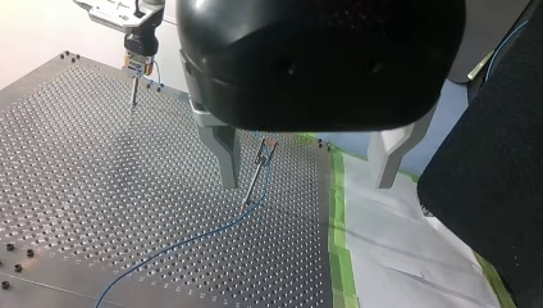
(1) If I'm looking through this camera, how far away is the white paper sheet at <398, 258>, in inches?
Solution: 35.3 inches
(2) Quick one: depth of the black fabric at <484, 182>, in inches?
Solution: 39.8 inches
